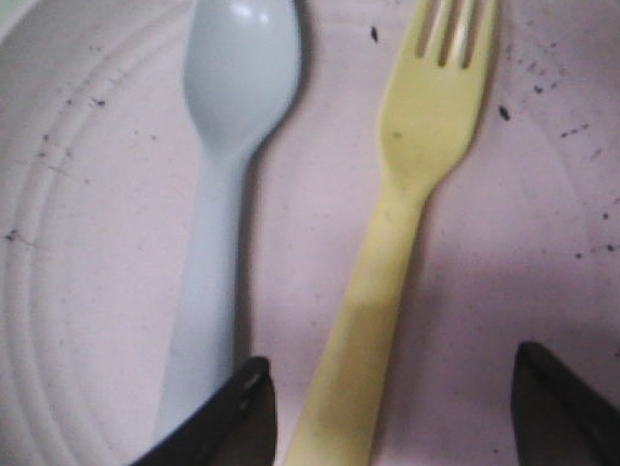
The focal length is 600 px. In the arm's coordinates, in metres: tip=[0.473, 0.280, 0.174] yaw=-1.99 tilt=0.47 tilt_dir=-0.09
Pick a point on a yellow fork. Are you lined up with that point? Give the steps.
Yellow fork: pixel (438, 75)
Going straight down, the gripper lands at: (427, 368)
Gap right in the picture ≈ 0.006 m
Gap up in the picture ≈ 0.073 m
Picture right, in the arm's axes = (cos(yaw), sin(yaw)) = (cos(-1.99), sin(-1.99)) = (-0.407, -0.913)
Picture up, in the arm's axes = (-sin(yaw), cos(yaw)) = (0.913, -0.407)
Move = gap right * picture right + gap up * picture up = 0.006 * (-0.407, -0.913) + 0.073 * (0.913, -0.407) = (0.064, -0.035) m
Target = tip + move = (0.473, 0.280) + (0.064, -0.035) = (0.537, 0.245) m
Distance to move = sqrt(0.064^2 + (-0.035)^2) = 0.073 m
Lined up (within 0.02 m)? 0.073 >= 0.02, so no
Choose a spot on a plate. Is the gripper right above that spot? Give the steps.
Plate: pixel (583, 233)
Going straight down, the gripper lands at: (427, 368)
Gap right in the picture ≈ 0.039 m
Gap up in the picture ≈ 0.032 m
Picture right, in the arm's axes = (cos(yaw), sin(yaw)) = (cos(-1.99), sin(-1.99)) = (-0.407, -0.913)
Picture up, in the arm's axes = (-sin(yaw), cos(yaw)) = (0.913, -0.407)
Move = gap right * picture right + gap up * picture up = 0.039 * (-0.407, -0.913) + 0.032 * (0.913, -0.407) = (0.013, -0.049) m
Target = tip + move = (0.473, 0.280) + (0.013, -0.049) = (0.486, 0.231) m
Distance to move = sqrt(0.013^2 + (-0.049)^2) = 0.051 m
Lined up (within 0.02 m)? 0.051 >= 0.02, so no
